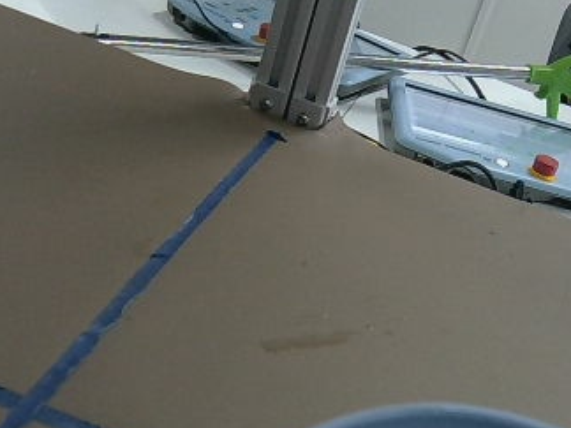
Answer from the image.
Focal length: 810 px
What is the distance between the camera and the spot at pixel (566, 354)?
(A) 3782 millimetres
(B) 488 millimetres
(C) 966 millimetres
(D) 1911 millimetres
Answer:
(B) 488 millimetres
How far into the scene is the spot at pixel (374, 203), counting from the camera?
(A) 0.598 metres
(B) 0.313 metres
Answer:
(A) 0.598 metres
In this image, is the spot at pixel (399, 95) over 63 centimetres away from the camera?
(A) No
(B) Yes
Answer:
(B) Yes
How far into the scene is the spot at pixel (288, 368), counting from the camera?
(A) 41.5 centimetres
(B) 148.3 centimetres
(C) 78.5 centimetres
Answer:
(A) 41.5 centimetres
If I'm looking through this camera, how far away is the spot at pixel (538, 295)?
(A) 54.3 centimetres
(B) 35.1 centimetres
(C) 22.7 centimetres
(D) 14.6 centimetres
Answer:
(A) 54.3 centimetres
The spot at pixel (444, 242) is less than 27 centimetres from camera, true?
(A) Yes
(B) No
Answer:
(B) No
